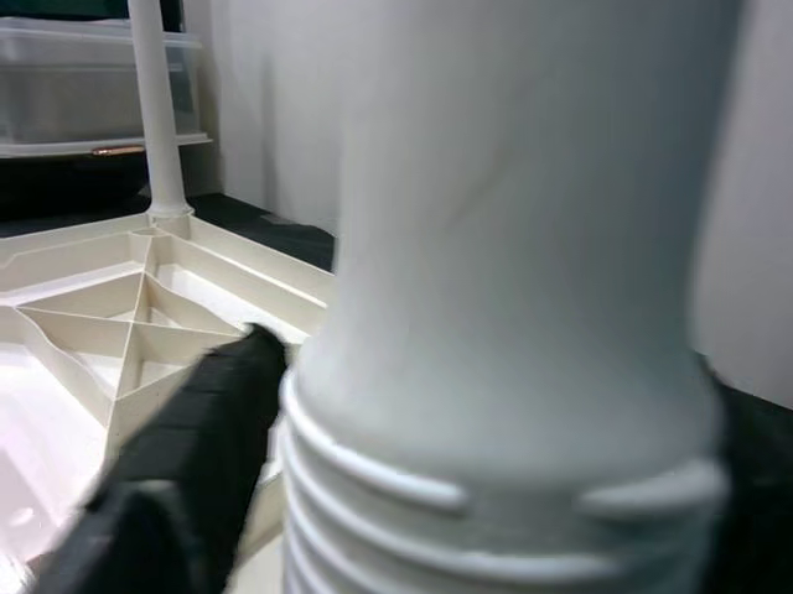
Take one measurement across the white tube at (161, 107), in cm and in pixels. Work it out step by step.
True size ≈ 3.3 cm
Opposite edges: (141, 109), (173, 106)
Size in the image = sqrt((173 - 141)^2 + (109 - 106)^2) = 32 px
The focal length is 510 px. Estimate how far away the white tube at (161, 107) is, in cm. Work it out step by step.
Distance = focal length * true size / size in the image = 510 * 3.3 / 32 = 52.6 cm
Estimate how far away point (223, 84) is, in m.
0.725
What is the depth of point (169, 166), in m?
0.575
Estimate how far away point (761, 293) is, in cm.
40.4
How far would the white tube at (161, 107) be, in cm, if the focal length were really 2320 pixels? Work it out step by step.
Distance = focal length * true size / size in the image = 2320 * 3.3 / 32 = 239.2 cm
